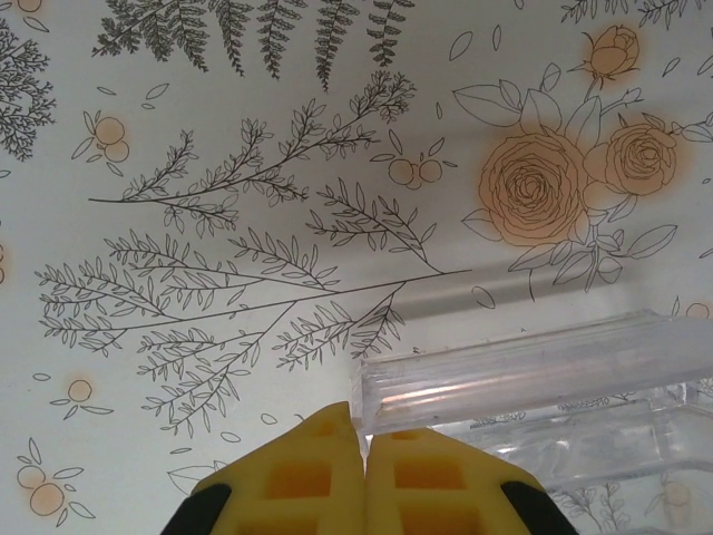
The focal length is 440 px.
How far off is point (254,429) from whoever took this picture?
A: 15.9 cm
B: 25.5 cm
Answer: A
What's the z-distance of point (339,125) from the camera?
A: 32.8 cm
B: 15.5 cm
Answer: B
Compute the depth of point (36,202) in camera coordinates.
A: 15.4 cm
B: 67.5 cm
C: 32.2 cm
D: 7.4 cm
Answer: A
Is point (391,453) less than 4 cm away from where the picture was taken?
A: No
B: Yes
Answer: A
